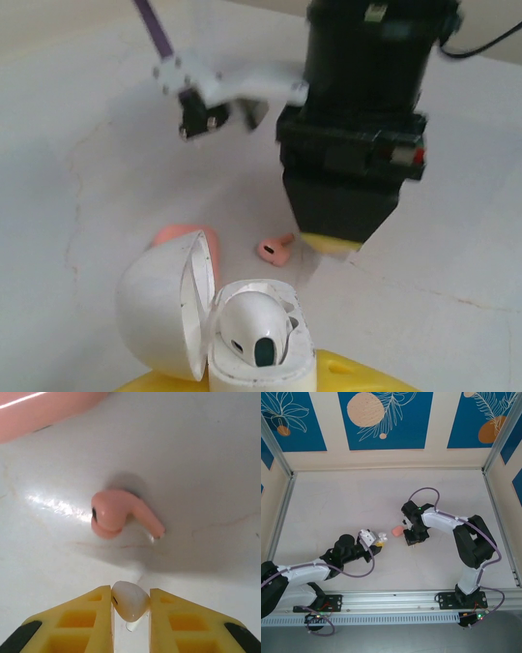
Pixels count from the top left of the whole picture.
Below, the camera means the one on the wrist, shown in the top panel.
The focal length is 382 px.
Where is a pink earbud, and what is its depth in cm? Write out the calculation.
Location: (275, 250)
Endpoints: (274, 237), (281, 266)
Apparent span = sqrt((281 - 274)**2 + (266 - 237)**2) = 30 px
Physical span ~ 2.0 cm
Depth = focal length * physical span / apparent span = 382 * 2.0 / 30 = 25.5 cm
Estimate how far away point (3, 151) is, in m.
0.35
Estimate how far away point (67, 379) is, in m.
0.20
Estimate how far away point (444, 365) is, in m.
0.21
